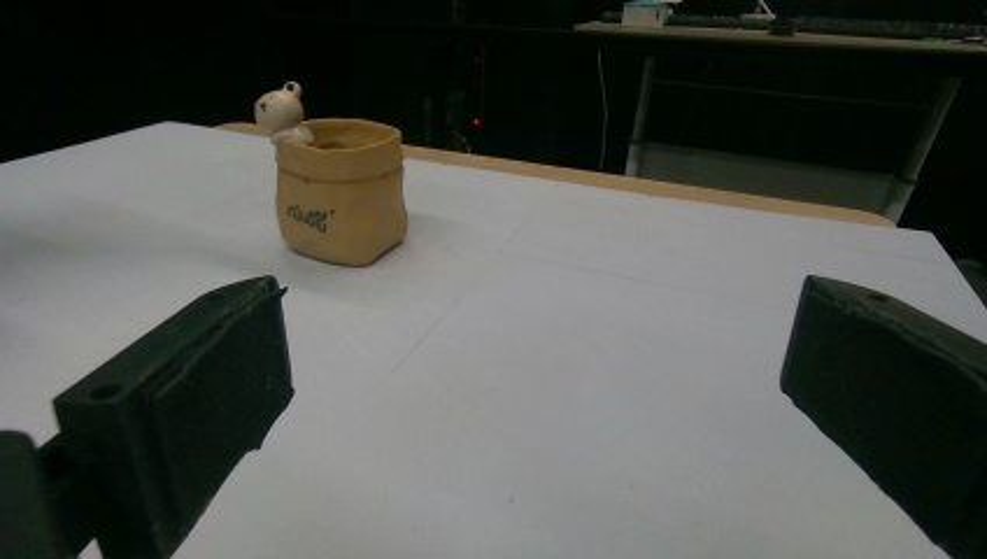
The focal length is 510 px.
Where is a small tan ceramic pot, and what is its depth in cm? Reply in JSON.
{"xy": [341, 192], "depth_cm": 29.6}
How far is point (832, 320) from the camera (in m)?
0.081
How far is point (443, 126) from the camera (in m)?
2.020
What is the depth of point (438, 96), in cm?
198.5
